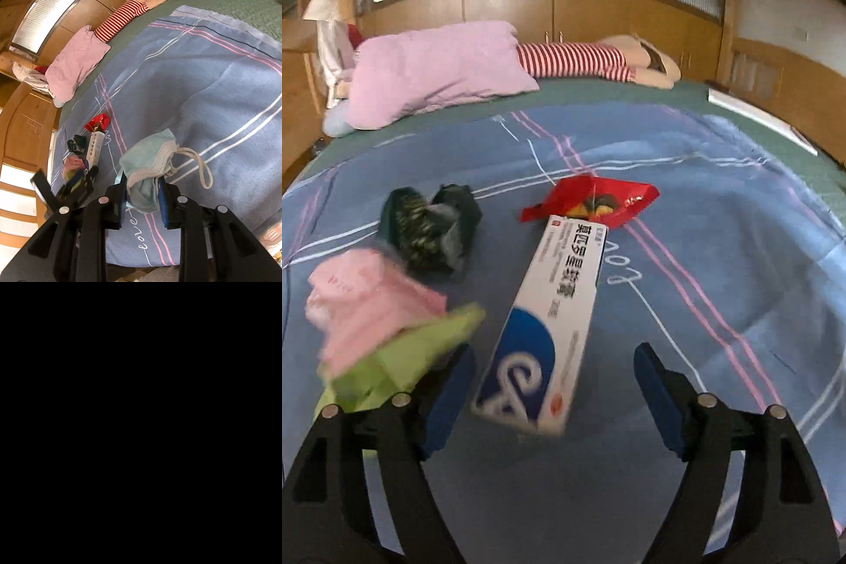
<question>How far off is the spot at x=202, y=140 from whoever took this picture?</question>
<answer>Maybe 7 inches.</answer>
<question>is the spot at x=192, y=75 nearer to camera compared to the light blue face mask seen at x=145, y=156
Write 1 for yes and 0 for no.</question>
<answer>0</answer>
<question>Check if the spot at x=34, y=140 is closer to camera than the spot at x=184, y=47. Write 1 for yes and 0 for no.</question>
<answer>0</answer>
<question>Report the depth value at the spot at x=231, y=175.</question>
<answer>Depth: 5 inches.</answer>
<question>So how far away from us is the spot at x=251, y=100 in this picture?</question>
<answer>It's roughly 5 inches from the lens.</answer>
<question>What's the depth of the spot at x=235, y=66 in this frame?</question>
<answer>Approximately 6 inches.</answer>
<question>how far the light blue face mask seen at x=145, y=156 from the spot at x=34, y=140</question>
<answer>~34 inches</answer>
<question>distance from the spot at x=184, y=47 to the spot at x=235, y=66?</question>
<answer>roughly 6 inches</answer>
